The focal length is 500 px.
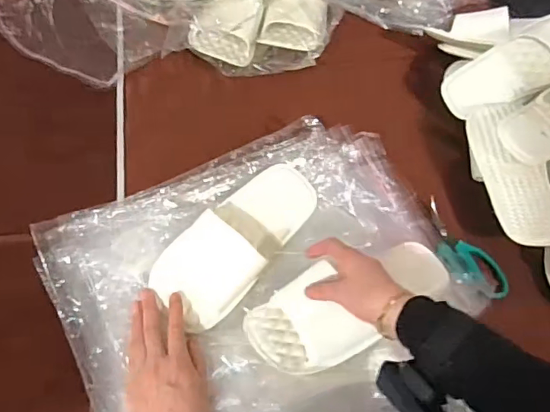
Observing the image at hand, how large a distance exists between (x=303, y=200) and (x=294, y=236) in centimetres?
4.9

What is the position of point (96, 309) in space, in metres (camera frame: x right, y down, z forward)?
(-0.194, 0.112, 0.548)

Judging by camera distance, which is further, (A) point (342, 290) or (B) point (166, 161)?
(B) point (166, 161)

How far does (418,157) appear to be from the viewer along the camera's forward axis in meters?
0.756

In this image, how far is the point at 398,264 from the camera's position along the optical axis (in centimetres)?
59.9

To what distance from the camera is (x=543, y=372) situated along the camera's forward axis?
38.6 centimetres

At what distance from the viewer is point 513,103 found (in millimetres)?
737

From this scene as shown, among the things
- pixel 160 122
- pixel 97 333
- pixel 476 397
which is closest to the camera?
pixel 476 397

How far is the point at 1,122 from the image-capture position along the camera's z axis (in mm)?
795

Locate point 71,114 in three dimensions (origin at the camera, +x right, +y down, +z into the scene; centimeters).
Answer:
(-36.0, -16.2, 88.6)

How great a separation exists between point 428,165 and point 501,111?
12.4 centimetres

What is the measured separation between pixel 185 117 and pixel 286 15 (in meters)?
0.251

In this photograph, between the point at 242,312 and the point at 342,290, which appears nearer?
the point at 342,290

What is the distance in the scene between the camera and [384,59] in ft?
2.825

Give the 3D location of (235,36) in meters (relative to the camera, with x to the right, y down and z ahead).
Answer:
(-0.066, -0.282, 0.836)

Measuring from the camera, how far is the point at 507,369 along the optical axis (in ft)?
1.309

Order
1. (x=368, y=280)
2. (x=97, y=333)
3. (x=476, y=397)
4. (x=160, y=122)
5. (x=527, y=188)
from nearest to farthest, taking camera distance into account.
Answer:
(x=476, y=397) < (x=368, y=280) < (x=97, y=333) < (x=527, y=188) < (x=160, y=122)

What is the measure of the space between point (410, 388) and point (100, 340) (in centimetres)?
31.9

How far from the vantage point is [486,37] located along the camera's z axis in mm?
791

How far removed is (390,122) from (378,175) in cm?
16.2

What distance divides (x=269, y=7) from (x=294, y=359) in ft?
1.952

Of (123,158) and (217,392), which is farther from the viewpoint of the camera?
(123,158)

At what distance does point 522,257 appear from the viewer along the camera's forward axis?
0.659m
